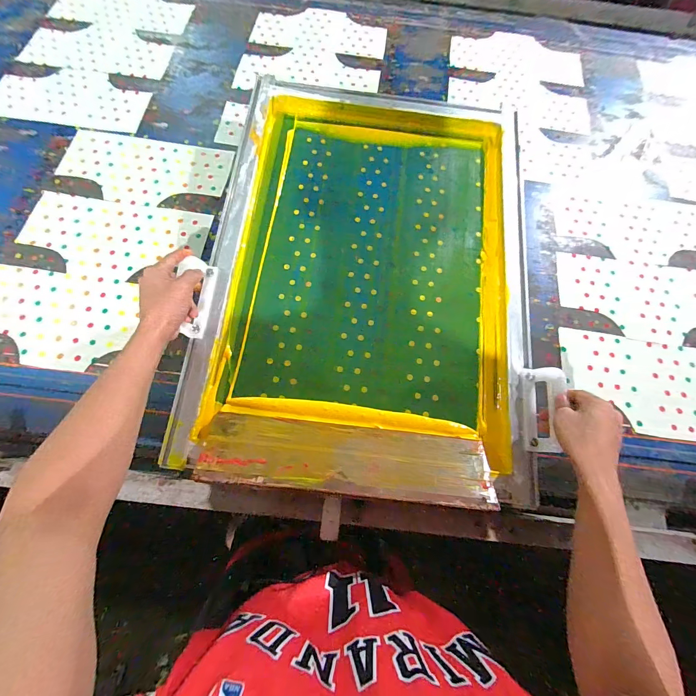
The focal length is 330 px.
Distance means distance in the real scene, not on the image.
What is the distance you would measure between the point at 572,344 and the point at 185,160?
827 mm

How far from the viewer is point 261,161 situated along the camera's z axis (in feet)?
2.04

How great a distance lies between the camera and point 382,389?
0.52m

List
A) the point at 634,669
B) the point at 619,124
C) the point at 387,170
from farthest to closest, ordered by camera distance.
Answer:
the point at 619,124, the point at 387,170, the point at 634,669

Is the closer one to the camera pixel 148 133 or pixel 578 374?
pixel 578 374

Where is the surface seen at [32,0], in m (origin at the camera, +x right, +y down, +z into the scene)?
(-0.844, -0.930, 0.880)

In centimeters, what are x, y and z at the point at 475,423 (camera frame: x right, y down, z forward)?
(20.0, 11.9, 51.6)

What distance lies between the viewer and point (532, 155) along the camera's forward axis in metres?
0.73

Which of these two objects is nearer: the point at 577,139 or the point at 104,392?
the point at 104,392

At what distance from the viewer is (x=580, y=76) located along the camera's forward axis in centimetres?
82.2

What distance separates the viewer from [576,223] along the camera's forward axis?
666mm

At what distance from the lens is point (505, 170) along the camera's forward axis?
2.062ft

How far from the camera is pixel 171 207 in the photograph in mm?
644

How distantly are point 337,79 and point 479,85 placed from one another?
34.5cm

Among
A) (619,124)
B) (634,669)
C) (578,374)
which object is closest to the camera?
(634,669)

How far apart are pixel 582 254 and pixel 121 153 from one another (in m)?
0.95

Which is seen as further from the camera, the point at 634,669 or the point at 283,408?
the point at 283,408

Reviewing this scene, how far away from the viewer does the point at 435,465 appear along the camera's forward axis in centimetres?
44.4

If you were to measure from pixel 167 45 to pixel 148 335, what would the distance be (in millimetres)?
854

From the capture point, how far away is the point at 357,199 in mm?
620

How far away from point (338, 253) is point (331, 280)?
54 mm

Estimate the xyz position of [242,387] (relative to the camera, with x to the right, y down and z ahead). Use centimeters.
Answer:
(-16.4, 6.2, 51.2)

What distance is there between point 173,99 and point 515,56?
853mm
